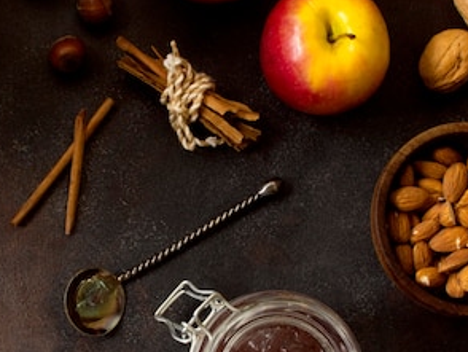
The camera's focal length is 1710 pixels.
### how far the bundle of cinnamon sticks near 212,104 from the bowl of almonds near 467,220
A rough figure will do.
15 centimetres

### What is the real-world size of the bundle of cinnamon sticks near 212,104 at its longest? A rough figure will do.
9 centimetres

